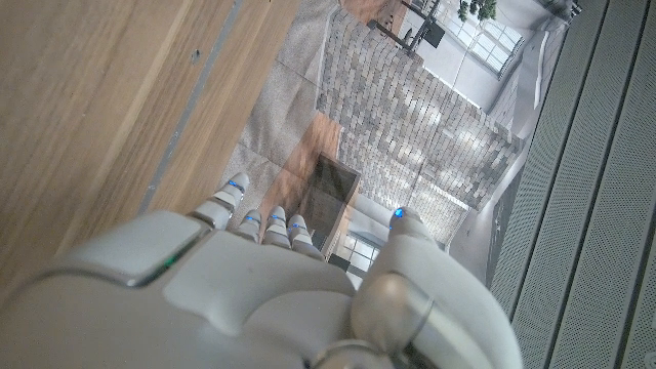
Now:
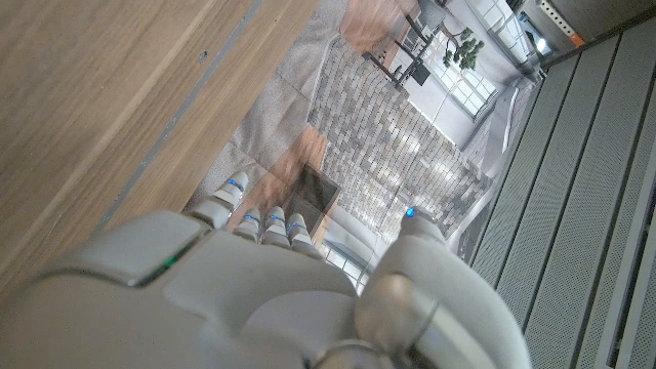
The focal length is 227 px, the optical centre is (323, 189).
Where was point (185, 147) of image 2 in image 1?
[193, 159]
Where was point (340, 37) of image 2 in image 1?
[341, 8]
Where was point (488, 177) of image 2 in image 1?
[520, 139]
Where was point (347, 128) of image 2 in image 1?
[360, 109]
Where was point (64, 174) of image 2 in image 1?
[64, 220]
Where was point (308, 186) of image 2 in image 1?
[325, 177]
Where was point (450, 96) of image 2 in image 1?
[469, 54]
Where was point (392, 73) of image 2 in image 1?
[402, 39]
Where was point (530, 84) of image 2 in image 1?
[562, 24]
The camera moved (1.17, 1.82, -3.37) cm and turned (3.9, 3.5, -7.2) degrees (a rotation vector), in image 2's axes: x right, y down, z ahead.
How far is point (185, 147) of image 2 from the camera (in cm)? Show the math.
In image 1: (193, 159)
Lens distortion: small
Without the rotation = (193, 159) rotated by (-3.9, -3.5, 7.2) degrees = (179, 156)
Disparity in y = 156 − 147 = 9 px, too small to triangulate
Depth by eye ≈ 36.1 cm
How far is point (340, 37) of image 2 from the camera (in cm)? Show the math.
In image 1: (341, 8)
Lens distortion: small, but non-square pixels can throw off triangulation
Depth by eye ≈ 68.6 cm
